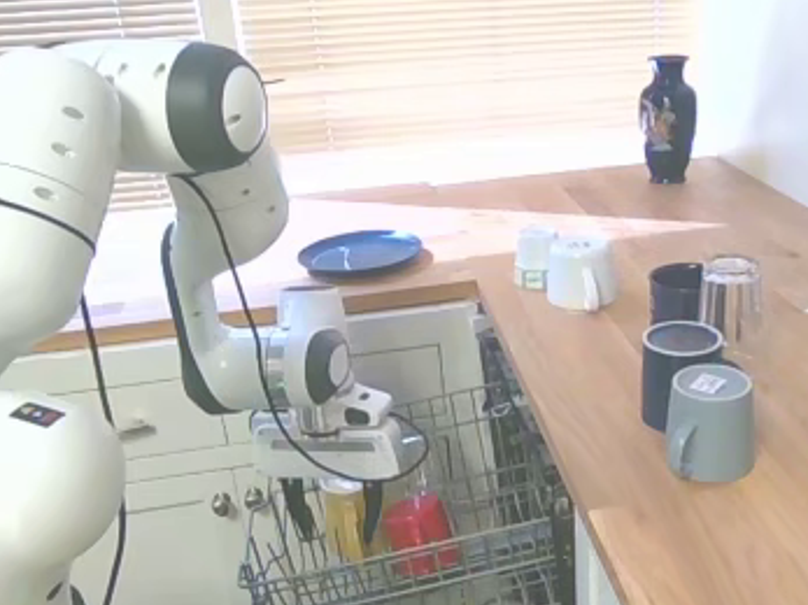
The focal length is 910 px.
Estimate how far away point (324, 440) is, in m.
1.170
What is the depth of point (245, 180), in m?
0.848
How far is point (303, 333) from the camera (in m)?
1.036
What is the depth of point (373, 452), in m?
1.157
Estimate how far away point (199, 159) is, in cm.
71.7
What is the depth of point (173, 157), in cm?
72.1
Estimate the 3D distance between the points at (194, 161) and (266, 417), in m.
0.538
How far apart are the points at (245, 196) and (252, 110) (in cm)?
15.3
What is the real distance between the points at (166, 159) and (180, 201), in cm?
15.1
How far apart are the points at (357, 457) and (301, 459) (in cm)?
7.8
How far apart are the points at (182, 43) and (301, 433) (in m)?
0.584
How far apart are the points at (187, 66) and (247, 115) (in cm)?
5.6
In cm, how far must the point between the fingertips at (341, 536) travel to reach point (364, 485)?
9.5
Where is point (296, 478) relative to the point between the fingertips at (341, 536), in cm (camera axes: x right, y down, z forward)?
-5.4, -8.2, -2.4
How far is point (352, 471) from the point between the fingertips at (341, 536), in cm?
11.2
